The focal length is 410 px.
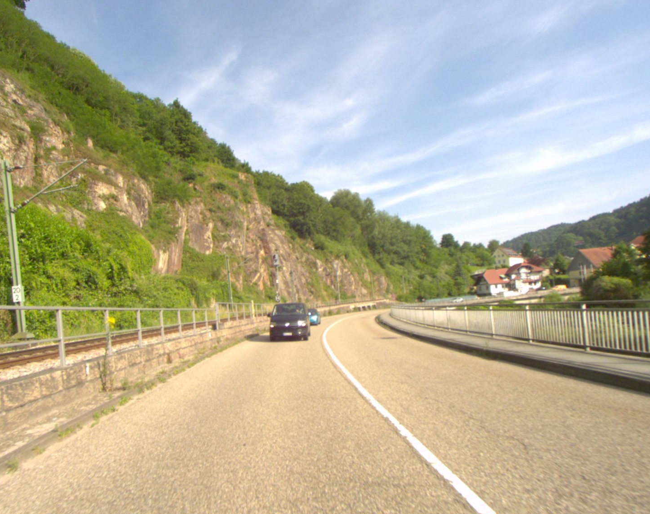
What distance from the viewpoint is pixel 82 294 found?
24.1m

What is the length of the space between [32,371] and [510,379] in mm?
10983

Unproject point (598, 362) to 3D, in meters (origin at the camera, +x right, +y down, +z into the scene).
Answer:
(5.85, 2.34, 9.57)

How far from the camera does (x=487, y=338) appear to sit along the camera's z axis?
1578cm

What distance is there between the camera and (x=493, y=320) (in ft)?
50.0

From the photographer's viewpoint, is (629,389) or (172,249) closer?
(629,389)

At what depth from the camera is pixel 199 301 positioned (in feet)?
135

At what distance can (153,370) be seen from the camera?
33.1 feet

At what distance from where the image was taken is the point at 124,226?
1653 inches

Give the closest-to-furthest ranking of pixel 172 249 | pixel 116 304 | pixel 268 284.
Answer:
pixel 116 304, pixel 172 249, pixel 268 284

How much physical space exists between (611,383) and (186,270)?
5498 cm

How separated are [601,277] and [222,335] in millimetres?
69573

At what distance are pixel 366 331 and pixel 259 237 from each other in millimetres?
52295

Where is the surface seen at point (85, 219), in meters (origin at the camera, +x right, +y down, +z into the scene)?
(-23.80, -3.70, 38.50)

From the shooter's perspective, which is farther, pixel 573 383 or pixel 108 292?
pixel 108 292

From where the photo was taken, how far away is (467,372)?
9897 mm

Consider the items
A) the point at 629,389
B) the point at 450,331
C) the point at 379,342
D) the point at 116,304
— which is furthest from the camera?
the point at 116,304

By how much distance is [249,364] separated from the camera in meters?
12.4

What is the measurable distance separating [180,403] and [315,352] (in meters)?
8.17

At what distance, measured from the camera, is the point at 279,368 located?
36.9 ft

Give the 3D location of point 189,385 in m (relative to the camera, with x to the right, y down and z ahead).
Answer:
(-3.21, 2.97, 8.96)

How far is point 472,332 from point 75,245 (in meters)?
24.0

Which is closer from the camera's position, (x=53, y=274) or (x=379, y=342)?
(x=379, y=342)
